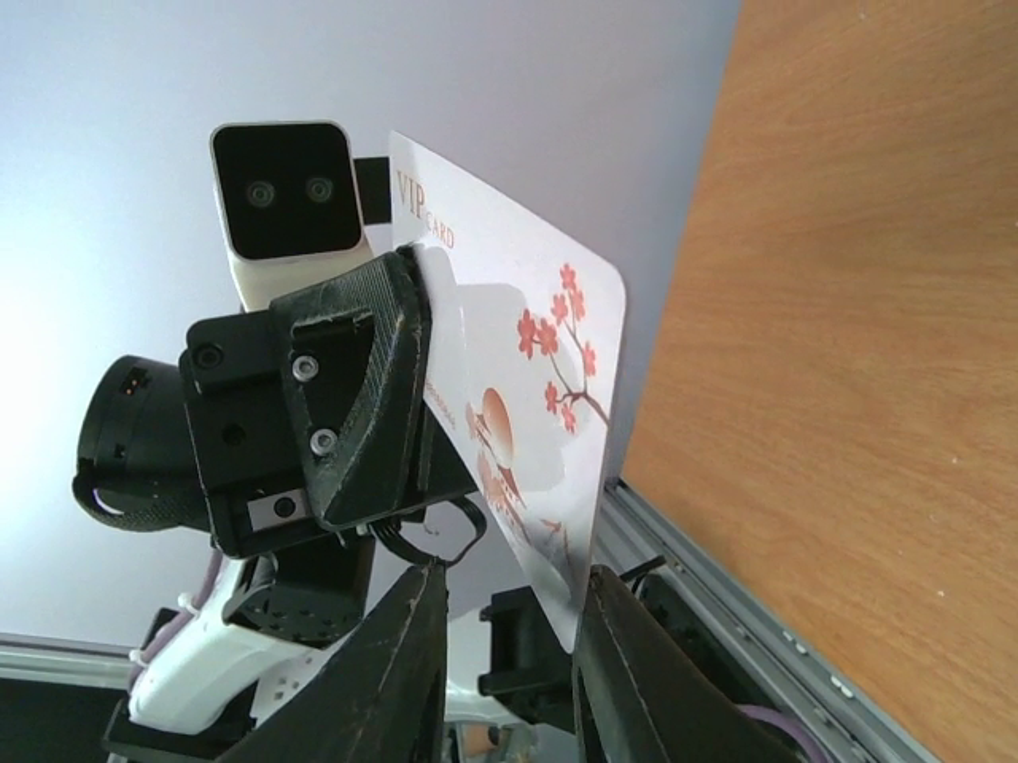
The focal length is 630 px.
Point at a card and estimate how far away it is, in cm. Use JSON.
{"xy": [528, 305], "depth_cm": 8.4}
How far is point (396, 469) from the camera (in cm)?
15.1
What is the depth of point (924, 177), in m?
0.339
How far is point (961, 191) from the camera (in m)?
0.314
